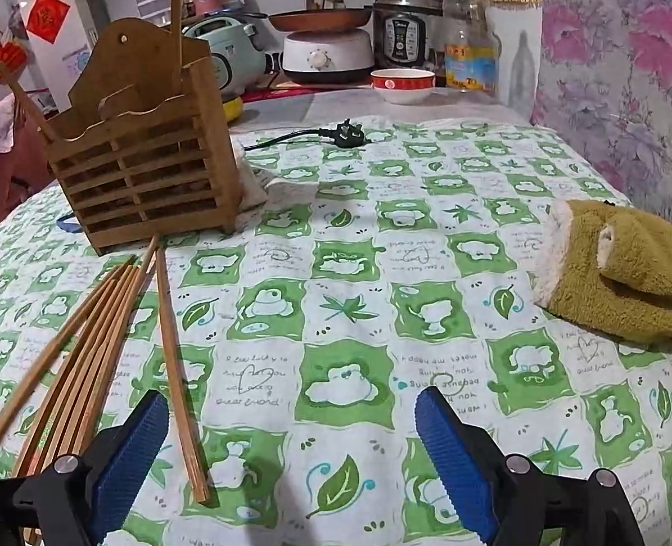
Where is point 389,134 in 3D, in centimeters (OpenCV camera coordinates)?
(7.0, -17.1, 40.2)

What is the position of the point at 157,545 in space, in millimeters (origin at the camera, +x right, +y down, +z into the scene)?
(-69, 110, 93)

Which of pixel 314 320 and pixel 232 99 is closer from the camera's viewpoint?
pixel 314 320

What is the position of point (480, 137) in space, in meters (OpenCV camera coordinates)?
(0.189, -0.175, 0.395)

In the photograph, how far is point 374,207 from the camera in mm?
270

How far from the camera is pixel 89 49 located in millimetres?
1478

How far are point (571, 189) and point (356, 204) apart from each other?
0.232 metres

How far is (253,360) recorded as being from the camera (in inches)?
6.55

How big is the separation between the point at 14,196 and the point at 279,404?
6.775 ft

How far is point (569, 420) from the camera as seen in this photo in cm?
12.4

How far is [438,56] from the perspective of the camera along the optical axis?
66.0cm

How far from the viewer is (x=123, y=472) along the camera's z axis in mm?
63

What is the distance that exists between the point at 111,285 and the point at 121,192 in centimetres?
7.6

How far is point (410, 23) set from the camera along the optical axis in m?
0.614

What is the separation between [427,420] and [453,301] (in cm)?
9.7

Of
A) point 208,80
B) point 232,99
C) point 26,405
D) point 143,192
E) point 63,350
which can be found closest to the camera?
point 26,405

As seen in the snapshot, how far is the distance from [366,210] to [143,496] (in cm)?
24.0

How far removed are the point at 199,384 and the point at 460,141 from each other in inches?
15.09

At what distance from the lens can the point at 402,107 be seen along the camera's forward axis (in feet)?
1.833

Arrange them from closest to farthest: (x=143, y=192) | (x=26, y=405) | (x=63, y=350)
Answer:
(x=26, y=405)
(x=63, y=350)
(x=143, y=192)

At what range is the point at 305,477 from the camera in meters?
0.119

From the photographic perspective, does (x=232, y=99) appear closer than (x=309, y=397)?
No

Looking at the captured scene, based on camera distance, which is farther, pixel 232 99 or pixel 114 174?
pixel 232 99
